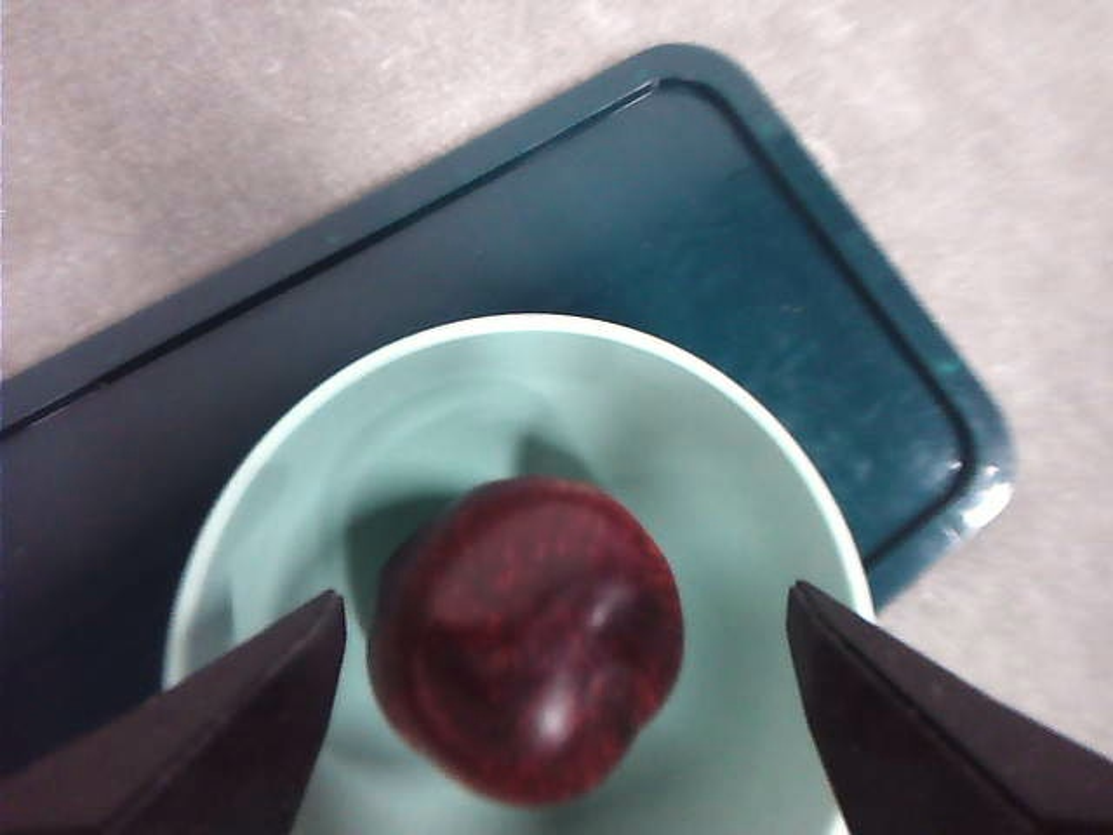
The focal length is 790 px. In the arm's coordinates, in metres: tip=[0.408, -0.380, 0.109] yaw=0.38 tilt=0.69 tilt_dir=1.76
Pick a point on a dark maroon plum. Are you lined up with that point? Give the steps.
Dark maroon plum: pixel (524, 637)
Spot straight below the gripper: (562, 615)
Error right in the picture ≈ -0.006 m
Error up in the picture ≈ -0.004 m
Picture right, in the arm's axes = (cos(yaw), sin(yaw)) = (cos(0.38), sin(0.38)) = (0.929, 0.371)
Picture up, in the arm's axes = (-sin(yaw), cos(yaw)) = (-0.371, 0.929)
Move = error right × picture right + error up × picture up = -0.006 × (0.929, 0.371) + (-0.004) × (-0.371, 0.929) = (-0.004, -0.006) m
New position = tip + move = (0.408, -0.380) + (-0.004, -0.006) = (0.404, -0.386) m
Length of the move = √((-0.004)² + (-0.006)²) = 0.007 m
Lined up (within 0.02 m)? 0.007 < 0.02, so yes
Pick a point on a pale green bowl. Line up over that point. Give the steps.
Pale green bowl: pixel (731, 472)
Spot straight below the gripper: (562, 615)
Error right in the picture ≈ 0.038 m
Error up in the picture ≈ 0.030 m
Picture right, in the arm's axes = (cos(yaw), sin(yaw)) = (cos(0.38), sin(0.38)) = (0.929, 0.371)
Picture up, in the arm's axes = (-sin(yaw), cos(yaw)) = (-0.371, 0.929)
Move = error right × picture right + error up × picture up = 0.038 × (0.929, 0.371) + 0.030 × (-0.371, 0.929) = (0.024, 0.042) m
New position = tip + move = (0.408, -0.380) + (0.024, 0.042) = (0.432, -0.338) m
Length of the move = √(0.024² + 0.042²) = 0.048 m
Lined up before moving (within 0.02 m)? 0.048 ≥ 0.02, so no
